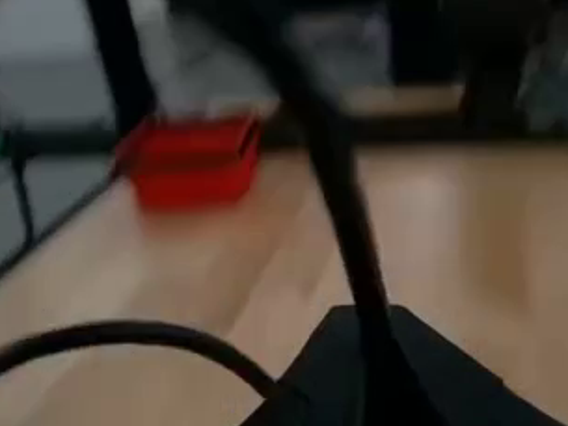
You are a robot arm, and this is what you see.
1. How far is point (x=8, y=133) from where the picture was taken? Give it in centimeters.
I'd say 73.4 centimeters.
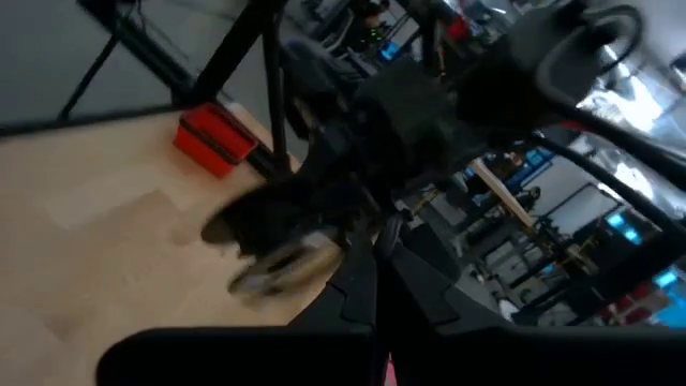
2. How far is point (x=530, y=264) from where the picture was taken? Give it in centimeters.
I'd say 370.1 centimeters.
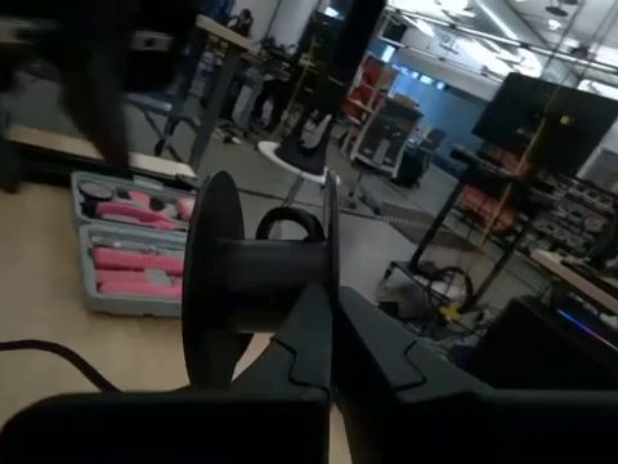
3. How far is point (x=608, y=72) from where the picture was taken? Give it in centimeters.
I'd say 439.0 centimeters.
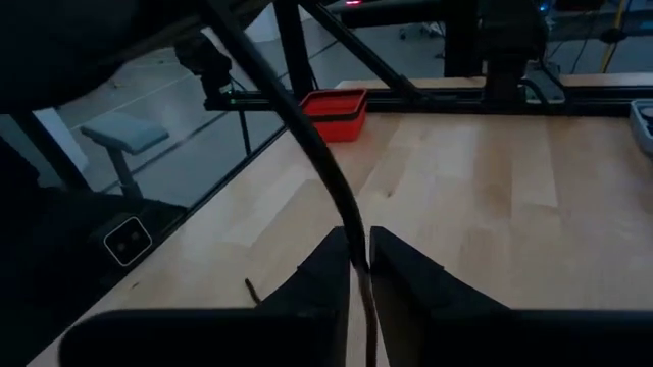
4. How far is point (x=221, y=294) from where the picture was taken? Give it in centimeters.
I'd say 31.6 centimeters.
